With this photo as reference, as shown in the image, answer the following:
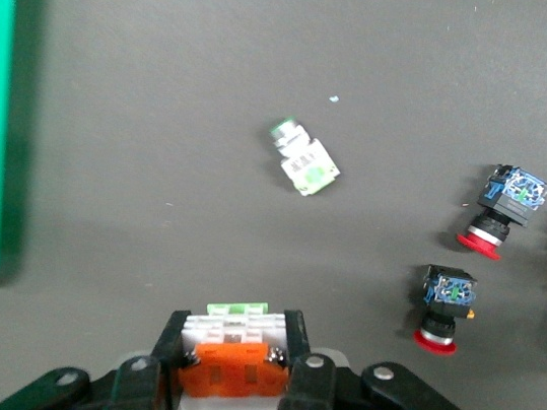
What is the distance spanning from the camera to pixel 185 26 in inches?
12.69

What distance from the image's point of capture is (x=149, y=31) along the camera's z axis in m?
0.324

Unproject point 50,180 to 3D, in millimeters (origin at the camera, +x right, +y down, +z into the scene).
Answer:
(-208, -23, 358)

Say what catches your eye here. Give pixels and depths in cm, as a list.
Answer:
- orange-faced block [233, 369]: 13.1 cm

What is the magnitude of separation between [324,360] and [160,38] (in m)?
0.299

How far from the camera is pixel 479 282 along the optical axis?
1.236 ft

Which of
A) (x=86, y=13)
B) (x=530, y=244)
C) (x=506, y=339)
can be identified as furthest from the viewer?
(x=506, y=339)

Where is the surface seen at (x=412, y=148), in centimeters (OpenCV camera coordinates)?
(12.1, -4.9, 34.6)

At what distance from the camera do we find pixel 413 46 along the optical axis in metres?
0.323

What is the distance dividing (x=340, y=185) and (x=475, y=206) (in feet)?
0.405

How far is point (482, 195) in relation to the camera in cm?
34.9

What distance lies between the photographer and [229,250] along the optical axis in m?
0.373

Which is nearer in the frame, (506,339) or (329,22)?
(329,22)

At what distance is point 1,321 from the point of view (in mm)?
398

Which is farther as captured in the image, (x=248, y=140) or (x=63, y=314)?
(x=63, y=314)

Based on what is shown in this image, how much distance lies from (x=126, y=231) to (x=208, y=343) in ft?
0.871

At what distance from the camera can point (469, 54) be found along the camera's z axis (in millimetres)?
324

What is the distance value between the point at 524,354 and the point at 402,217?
0.633 feet
